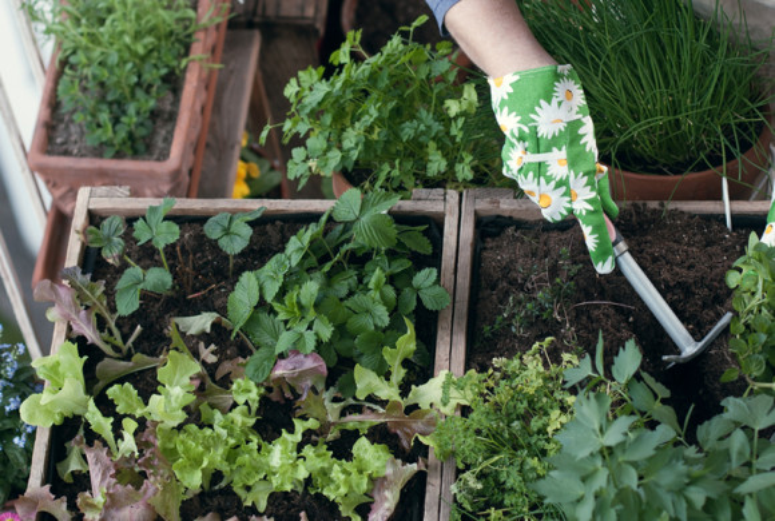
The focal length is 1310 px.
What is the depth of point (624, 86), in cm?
138.9
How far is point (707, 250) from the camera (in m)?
1.312
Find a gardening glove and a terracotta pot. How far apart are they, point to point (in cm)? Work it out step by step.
Gardening glove: at (556, 151), depth ≈ 122.5 cm
Terracotta pot: at (695, 179), depth ≈ 137.0 cm
Gap in the image plane ≈ 16.5 cm
Depth gap = 137.0 − 122.5 = 14.5 cm
Distance = √(gap in the image plane² + depth gap²) = √(16.5² + 14.5²) = 22.0 cm
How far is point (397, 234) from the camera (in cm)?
132.2
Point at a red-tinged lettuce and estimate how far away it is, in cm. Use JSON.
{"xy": [82, 309], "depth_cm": 134.9}
